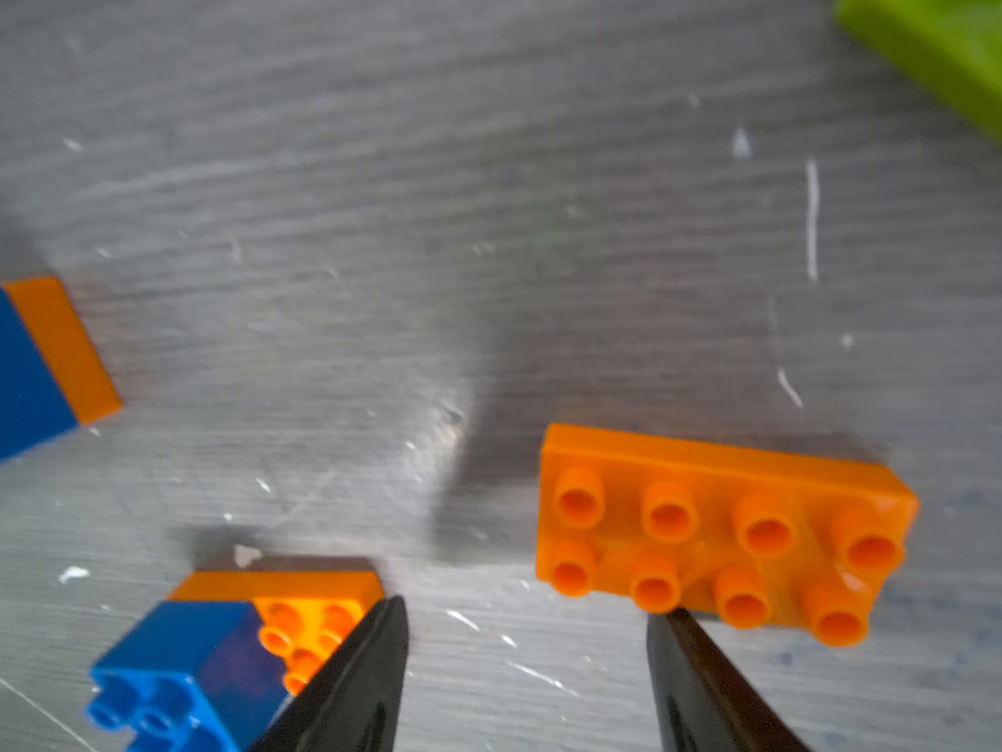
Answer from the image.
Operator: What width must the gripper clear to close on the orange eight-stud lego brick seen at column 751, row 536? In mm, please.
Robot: 29 mm
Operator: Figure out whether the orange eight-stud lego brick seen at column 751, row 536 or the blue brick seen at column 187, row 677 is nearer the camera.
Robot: the orange eight-stud lego brick
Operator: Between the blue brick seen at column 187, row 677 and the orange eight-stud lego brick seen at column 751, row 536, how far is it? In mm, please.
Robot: 127 mm
